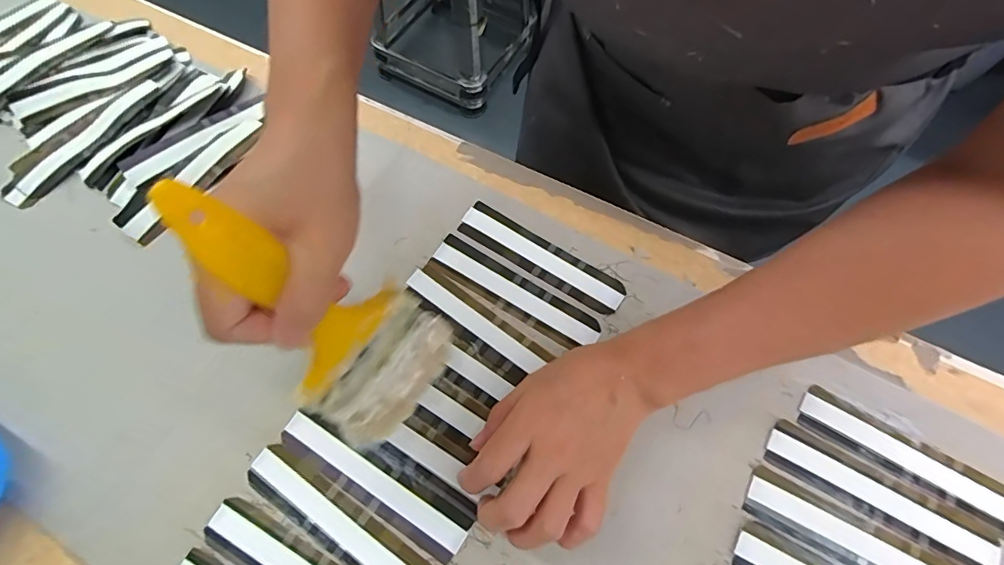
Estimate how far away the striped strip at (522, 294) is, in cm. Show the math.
Edges: (438, 248), (594, 341)
True span across the view ~ 14.0 cm
Span in pixels = sqrt((594 - 438)**2 + (341 - 248)**2) = 182 px
Focal length ~ 510 px
Distance = focal length * true span / span in pixels = 510 * 14.0 / 182 = 39.2 cm
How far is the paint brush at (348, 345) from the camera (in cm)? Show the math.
Edges: (147, 194), (419, 399)
True span across the view ~ 17.0 cm
Span in pixels = sqrt((419 - 147)**2 + (399 - 194)**2) = 341 px
Distance = focal length * true span / span in pixels = 510 * 17.0 / 341 = 25.4 cm
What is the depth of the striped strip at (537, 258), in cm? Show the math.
Edges: (469, 210), (622, 300)
True span across the view ~ 14.2 cm
Span in pixels = sqrt((622 - 469)**2 + (300 - 210)**2) = 178 px
Distance = focal length * true span / span in pixels = 510 * 14.2 / 178 = 40.7 cm
